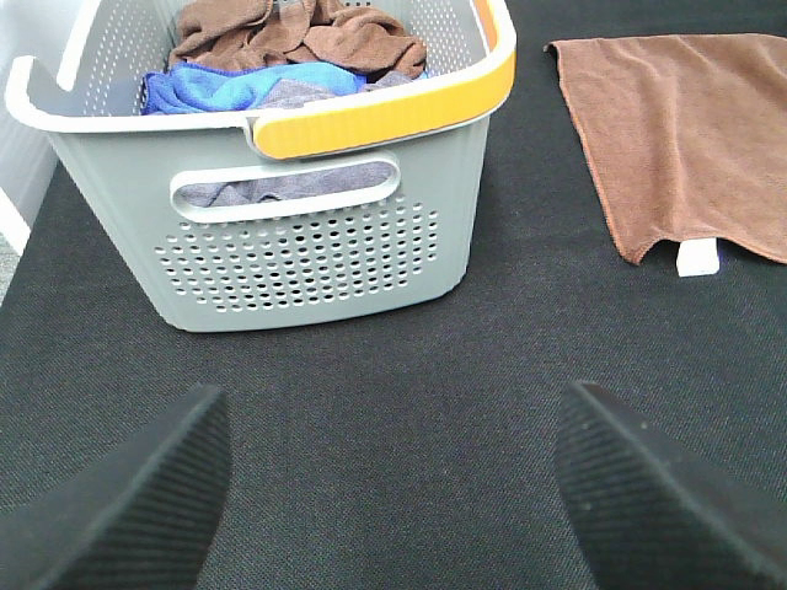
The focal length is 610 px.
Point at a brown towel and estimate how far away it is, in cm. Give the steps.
Position in the image: (234, 36)
Edge pixels: (178, 32), (419, 40)
Size in pixels = √((419 − 178)² + (40 − 32)²) = 241 px
Actual size ≈ 22.5 cm
Depth = focal length × actual size ÷ size in pixels = 610 × 22.5 ÷ 241 = 57.0 cm
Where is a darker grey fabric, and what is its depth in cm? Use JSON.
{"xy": [395, 433], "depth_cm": 37.9}
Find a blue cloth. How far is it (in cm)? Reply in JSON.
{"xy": [189, 89], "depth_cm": 48.9}
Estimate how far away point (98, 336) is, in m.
0.436
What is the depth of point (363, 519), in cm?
34.6
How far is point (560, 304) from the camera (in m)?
0.441
